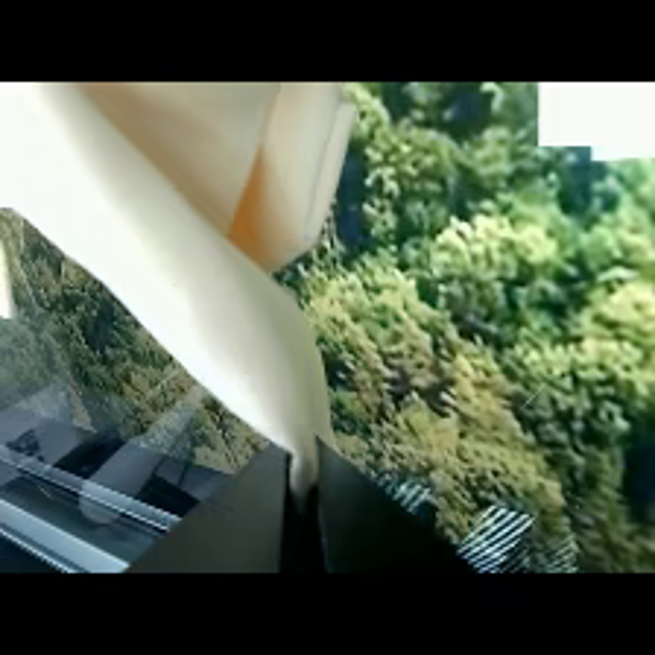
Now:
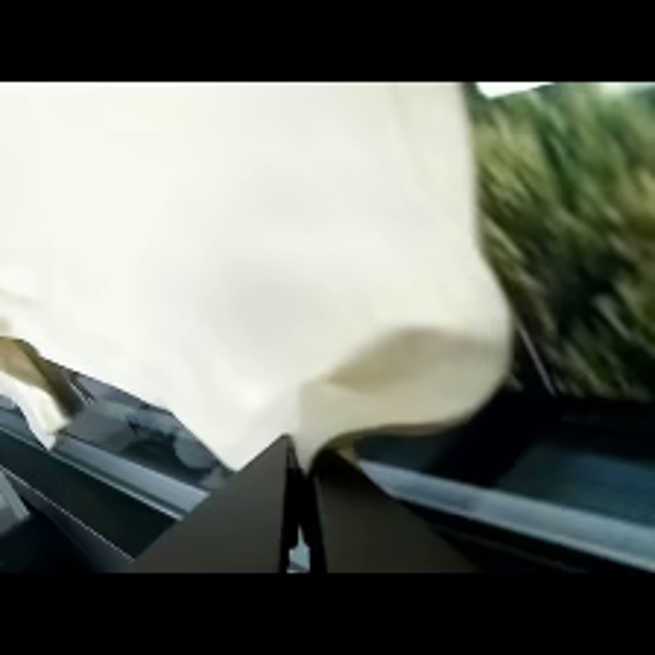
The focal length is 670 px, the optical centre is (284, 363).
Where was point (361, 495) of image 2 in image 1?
on the gripper
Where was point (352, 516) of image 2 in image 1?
on the gripper
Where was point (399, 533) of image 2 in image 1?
on the gripper
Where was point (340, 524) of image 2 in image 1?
on the gripper
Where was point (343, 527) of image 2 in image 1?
on the gripper
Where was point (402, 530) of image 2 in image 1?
on the gripper
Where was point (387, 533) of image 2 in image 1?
on the gripper
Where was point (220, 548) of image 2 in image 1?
on the gripper
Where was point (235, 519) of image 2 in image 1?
on the gripper
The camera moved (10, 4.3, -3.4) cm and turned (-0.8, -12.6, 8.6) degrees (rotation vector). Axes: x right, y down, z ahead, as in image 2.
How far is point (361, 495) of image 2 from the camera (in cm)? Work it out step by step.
Match in image 1: it moves with the camera, so can't triangulate
Estimated depth ~ 12.7 cm
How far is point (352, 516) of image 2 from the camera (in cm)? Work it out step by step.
Match in image 1: it moves with the camera, so can't triangulate
Estimated depth ~ 11.8 cm
